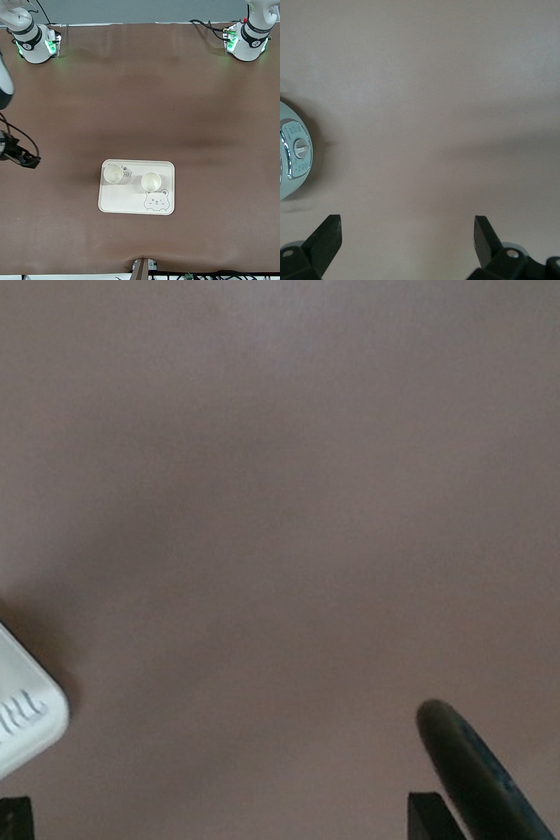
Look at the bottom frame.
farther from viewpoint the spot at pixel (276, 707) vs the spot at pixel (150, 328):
the spot at pixel (276, 707)
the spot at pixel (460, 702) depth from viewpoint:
505 mm
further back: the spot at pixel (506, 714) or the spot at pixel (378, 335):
the spot at pixel (506, 714)
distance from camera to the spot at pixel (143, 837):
523 mm
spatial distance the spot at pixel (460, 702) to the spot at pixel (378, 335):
286 mm
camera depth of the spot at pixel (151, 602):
462 mm
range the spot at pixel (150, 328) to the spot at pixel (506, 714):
395 mm
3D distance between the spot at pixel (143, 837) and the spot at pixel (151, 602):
211 mm
